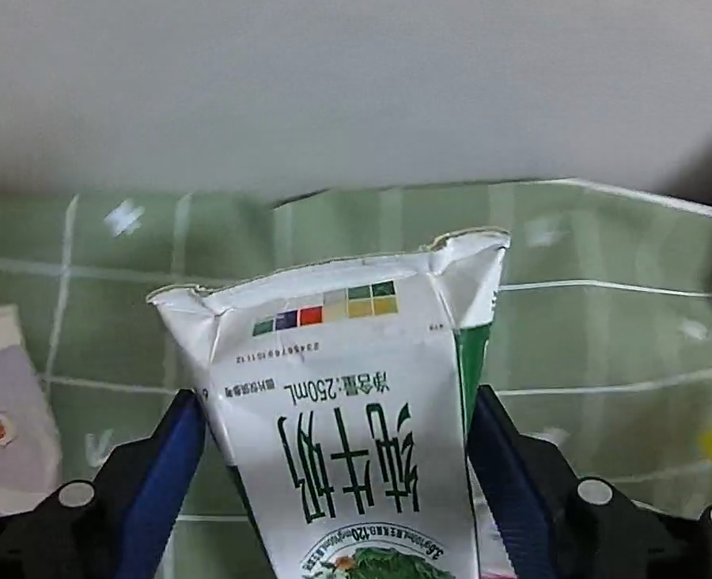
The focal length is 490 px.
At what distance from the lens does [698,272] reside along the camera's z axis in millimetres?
218

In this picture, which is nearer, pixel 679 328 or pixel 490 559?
pixel 490 559

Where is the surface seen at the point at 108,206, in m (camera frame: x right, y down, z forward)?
(-0.102, -0.034, 0.182)

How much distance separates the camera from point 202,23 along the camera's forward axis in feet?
0.41

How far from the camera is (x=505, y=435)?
0.09 metres

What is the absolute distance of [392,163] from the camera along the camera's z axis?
189mm

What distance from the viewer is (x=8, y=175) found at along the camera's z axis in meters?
0.16

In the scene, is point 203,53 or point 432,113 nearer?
point 203,53

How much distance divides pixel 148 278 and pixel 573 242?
0.18 meters

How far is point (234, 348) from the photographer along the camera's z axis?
99mm

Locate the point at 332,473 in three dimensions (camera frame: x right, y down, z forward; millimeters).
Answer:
(-5, 40, 100)

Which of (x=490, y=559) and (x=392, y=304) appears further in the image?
(x=490, y=559)

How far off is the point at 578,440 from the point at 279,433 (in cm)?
16.2

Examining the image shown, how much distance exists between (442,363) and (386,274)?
0.87 inches

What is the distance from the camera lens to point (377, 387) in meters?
0.10

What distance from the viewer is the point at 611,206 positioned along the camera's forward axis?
7.88 inches

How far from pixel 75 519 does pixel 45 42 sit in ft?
0.45

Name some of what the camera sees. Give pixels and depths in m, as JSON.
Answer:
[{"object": "flattened white-and-green milk carton", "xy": [365, 488], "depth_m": 0.100}]
